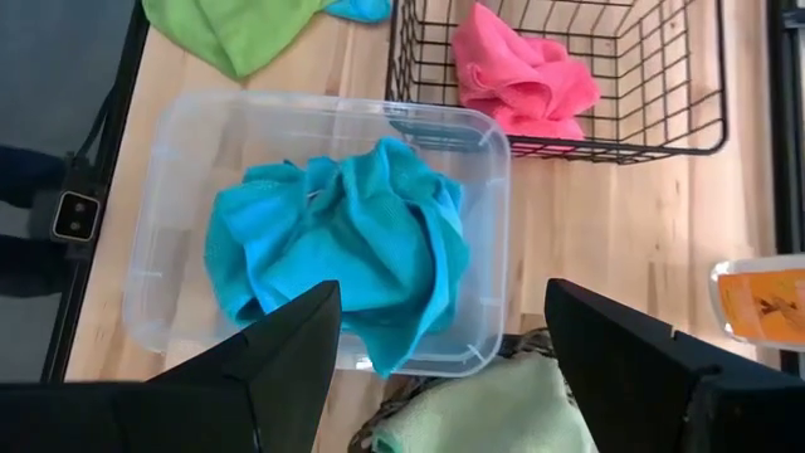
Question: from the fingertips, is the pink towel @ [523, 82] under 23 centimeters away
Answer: no

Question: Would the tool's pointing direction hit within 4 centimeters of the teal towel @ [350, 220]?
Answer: no

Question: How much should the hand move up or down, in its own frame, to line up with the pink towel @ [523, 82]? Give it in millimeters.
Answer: The gripper's vertical error to the pink towel @ [523, 82], expressed in its own frame, is 48 millimeters up.

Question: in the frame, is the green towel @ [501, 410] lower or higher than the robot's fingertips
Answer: The green towel @ [501, 410] is lower in the frame.

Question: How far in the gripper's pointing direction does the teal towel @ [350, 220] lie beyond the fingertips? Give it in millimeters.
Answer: 188 millimeters ahead.

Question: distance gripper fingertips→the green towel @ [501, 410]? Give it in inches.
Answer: About 9.1 inches.

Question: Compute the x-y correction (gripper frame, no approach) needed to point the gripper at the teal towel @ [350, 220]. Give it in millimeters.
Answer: You'd move 55 millimeters to the left and 47 millimeters down.

